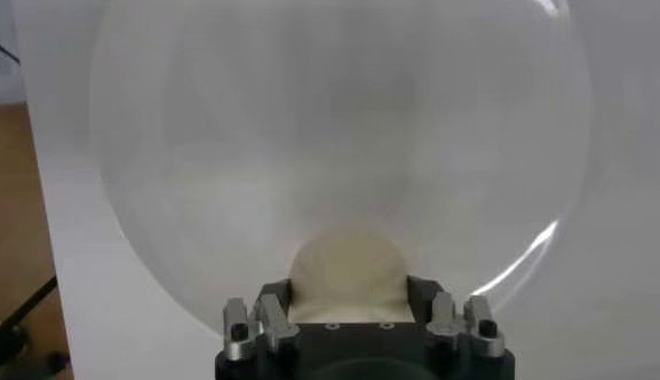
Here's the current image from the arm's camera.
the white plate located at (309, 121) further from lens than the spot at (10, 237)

no

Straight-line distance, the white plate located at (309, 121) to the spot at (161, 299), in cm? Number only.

15.7

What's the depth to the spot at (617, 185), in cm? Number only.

28.5

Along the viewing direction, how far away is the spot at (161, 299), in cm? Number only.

25.6

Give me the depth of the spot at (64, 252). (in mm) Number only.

248

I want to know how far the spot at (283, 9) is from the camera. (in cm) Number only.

24.2

